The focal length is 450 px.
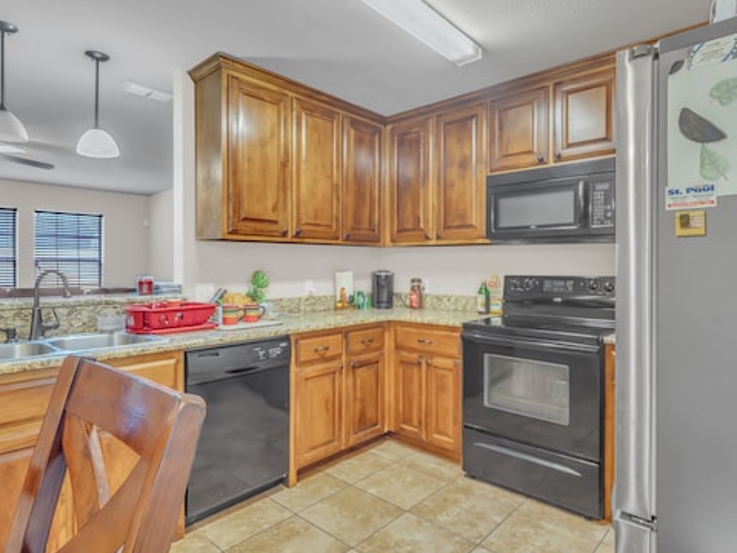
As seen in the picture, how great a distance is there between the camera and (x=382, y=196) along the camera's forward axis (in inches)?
136

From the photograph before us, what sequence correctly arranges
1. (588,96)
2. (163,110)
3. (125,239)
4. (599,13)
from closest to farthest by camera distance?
1. (599,13)
2. (588,96)
3. (163,110)
4. (125,239)

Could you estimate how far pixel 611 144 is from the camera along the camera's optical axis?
240 cm

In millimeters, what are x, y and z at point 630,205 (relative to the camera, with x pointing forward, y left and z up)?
(1049, -613, 167)

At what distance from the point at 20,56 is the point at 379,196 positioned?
7.75 feet

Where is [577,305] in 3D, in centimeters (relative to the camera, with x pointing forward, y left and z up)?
(274, -127, -17)

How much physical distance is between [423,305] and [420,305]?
1.1 inches

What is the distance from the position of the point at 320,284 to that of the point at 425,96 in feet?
5.08

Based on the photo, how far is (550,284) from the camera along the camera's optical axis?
284 cm

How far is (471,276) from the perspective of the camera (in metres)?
3.32

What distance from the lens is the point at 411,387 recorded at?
2.97 meters

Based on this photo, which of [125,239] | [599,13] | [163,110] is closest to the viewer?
[599,13]

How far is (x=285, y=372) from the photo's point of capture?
2447 mm

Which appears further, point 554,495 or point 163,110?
point 163,110

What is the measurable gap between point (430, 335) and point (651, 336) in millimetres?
1848

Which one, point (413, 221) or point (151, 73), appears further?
point (413, 221)

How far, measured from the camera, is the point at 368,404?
2953mm

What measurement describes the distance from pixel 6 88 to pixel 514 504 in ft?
13.6

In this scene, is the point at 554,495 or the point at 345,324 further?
the point at 345,324

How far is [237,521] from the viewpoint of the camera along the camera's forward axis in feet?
7.21

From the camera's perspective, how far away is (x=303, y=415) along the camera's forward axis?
2.58 m

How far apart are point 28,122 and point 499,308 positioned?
430 cm

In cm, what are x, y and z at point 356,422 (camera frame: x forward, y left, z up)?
(287, 8, -91)
